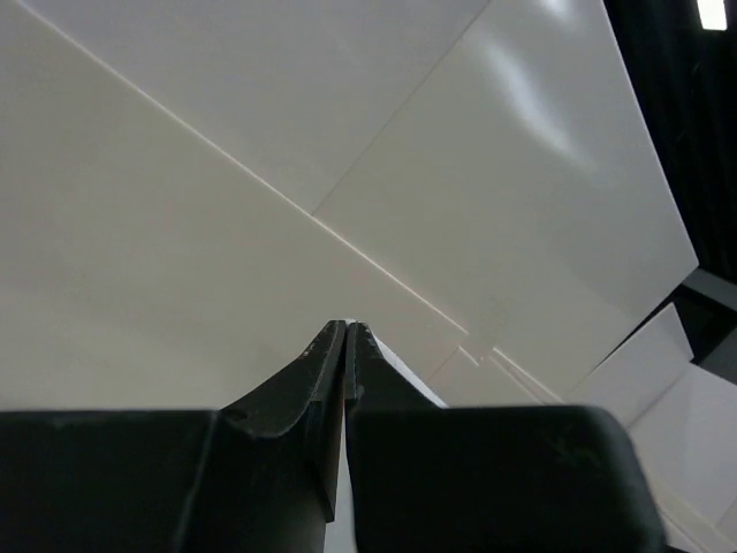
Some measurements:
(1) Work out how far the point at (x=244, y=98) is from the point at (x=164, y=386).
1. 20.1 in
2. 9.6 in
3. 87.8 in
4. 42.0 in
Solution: 1.
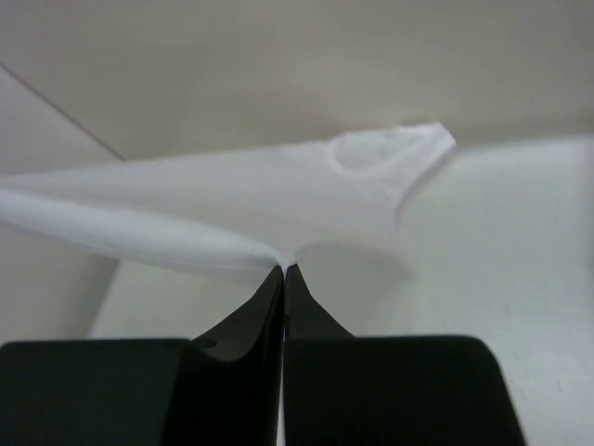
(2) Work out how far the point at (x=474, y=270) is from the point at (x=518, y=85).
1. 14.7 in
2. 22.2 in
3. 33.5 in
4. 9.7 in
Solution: 4.
